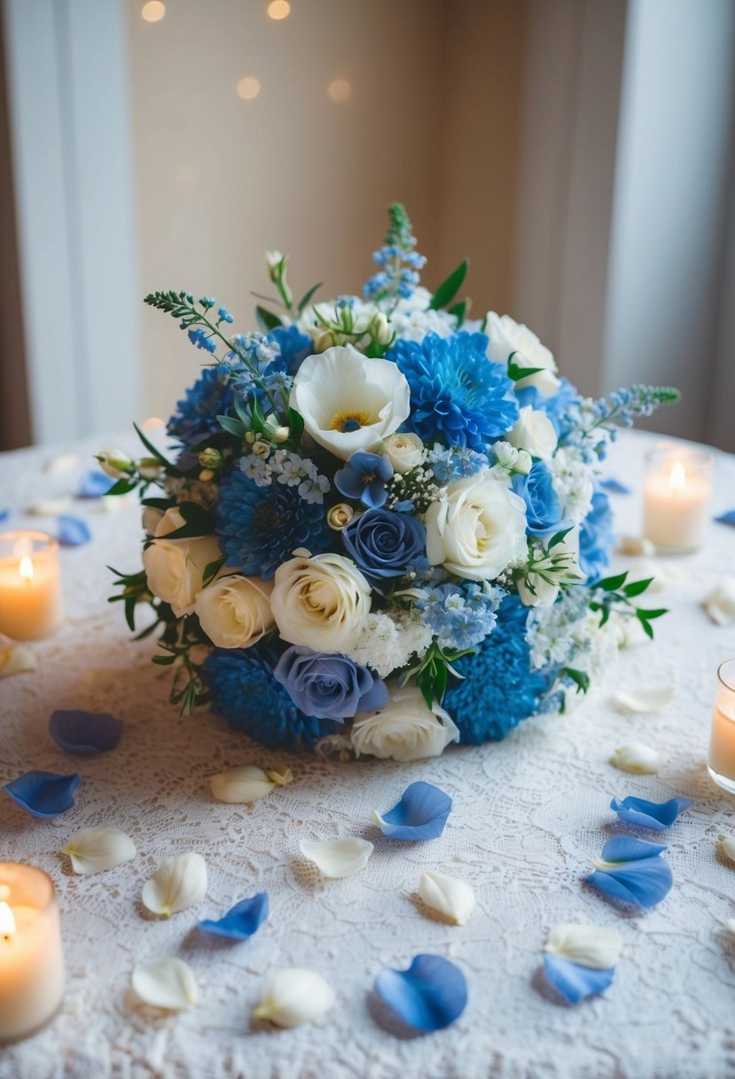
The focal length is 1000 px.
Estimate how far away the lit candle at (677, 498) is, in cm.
138.7
